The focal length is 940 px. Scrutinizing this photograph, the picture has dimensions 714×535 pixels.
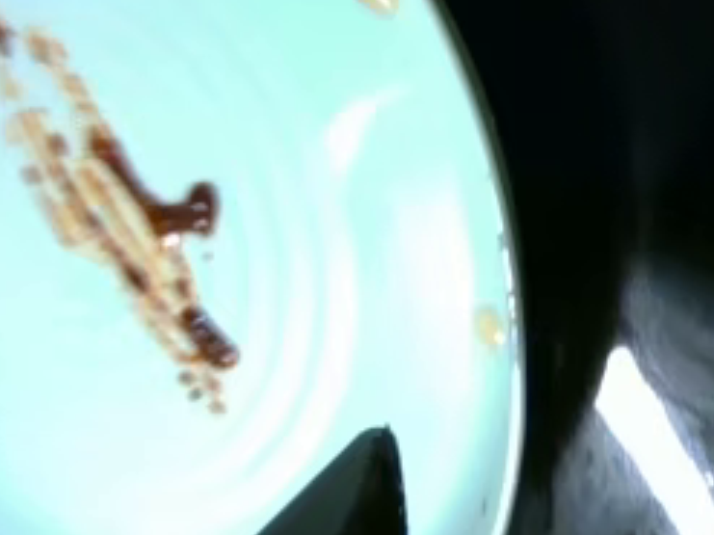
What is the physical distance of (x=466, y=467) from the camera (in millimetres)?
138

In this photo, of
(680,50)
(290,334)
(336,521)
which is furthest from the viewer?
(290,334)

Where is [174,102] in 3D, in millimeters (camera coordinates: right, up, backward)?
(-27, 26, -151)

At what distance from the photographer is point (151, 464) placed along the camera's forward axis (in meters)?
0.18

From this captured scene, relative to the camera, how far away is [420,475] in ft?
0.47

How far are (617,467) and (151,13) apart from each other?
0.314ft

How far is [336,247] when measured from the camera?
143mm

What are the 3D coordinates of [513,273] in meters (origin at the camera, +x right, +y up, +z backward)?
(0.021, -0.001, -0.126)

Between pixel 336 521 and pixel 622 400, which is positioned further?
pixel 622 400

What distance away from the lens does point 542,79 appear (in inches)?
4.67

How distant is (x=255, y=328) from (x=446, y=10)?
6.1 cm

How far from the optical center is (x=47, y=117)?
0.17 m

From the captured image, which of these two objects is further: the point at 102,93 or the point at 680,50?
the point at 102,93

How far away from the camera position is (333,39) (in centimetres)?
13.2

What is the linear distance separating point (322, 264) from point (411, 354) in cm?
1.9

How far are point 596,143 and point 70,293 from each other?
100 millimetres

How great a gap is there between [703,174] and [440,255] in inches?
1.55

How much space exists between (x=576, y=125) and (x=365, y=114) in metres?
0.03

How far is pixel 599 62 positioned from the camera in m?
0.11

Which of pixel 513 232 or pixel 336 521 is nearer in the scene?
pixel 336 521

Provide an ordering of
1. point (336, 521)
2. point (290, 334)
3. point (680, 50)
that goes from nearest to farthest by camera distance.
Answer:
point (336, 521)
point (680, 50)
point (290, 334)

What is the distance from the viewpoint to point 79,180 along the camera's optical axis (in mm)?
167

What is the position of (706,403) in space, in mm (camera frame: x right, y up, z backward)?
(45, -18, -118)
